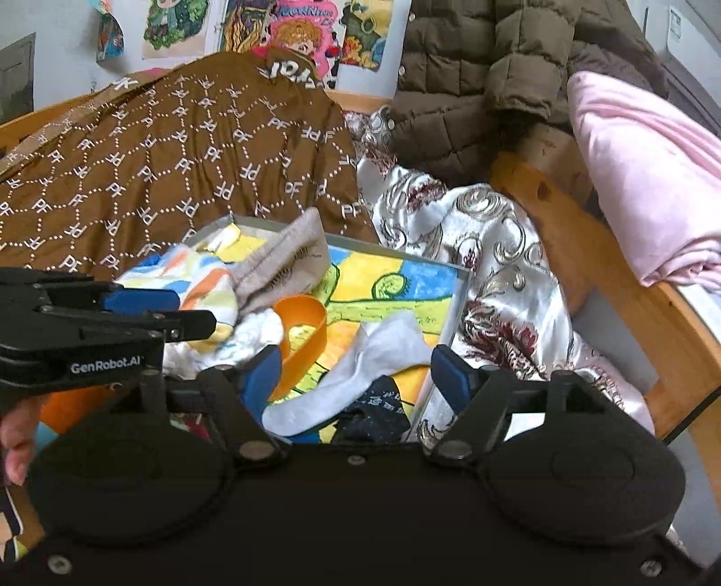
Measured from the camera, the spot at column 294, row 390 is thirty-five centimetres away.
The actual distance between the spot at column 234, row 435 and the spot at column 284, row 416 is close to twenty-seven centimetres.
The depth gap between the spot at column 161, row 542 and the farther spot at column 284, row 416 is twenty-seven centimetres.
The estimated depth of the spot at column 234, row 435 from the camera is six centimetres.
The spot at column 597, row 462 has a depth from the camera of five centimetres.
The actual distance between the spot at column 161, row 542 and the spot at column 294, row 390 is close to thirty-three centimetres.
